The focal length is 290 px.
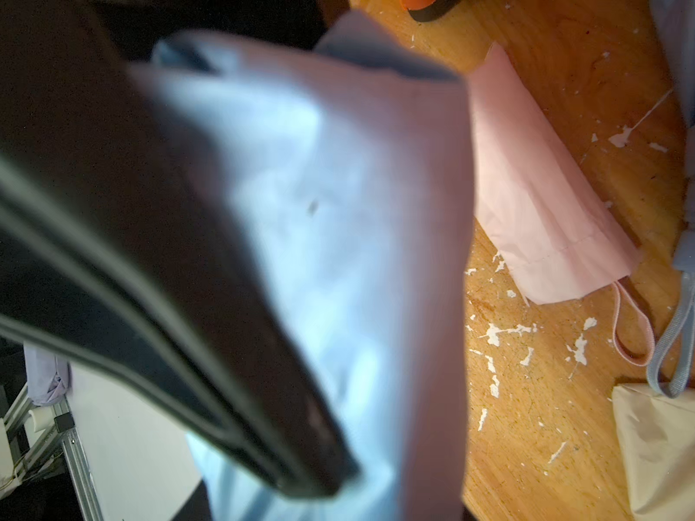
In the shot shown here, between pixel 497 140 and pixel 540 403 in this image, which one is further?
pixel 540 403

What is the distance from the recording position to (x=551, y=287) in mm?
206

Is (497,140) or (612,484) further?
(612,484)

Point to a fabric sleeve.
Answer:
[344,225]

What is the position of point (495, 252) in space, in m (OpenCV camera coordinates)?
(0.121, -0.007, 0.252)

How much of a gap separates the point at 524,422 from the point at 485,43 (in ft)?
0.952

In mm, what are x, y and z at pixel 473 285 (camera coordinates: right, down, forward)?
(106, 20, 259)

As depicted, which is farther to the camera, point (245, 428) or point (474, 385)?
point (474, 385)

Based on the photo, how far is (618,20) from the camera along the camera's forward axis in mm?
219

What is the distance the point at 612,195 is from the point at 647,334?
0.301 ft

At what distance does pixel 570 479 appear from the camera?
0.777 ft

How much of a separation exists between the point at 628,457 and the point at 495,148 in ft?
0.697

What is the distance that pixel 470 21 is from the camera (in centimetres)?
25.5

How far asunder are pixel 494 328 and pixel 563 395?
62 millimetres

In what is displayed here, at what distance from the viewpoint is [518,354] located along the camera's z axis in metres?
0.248

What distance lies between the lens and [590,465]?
23.2 cm

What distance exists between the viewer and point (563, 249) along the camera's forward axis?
20.0 cm

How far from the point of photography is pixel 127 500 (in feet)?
1.535
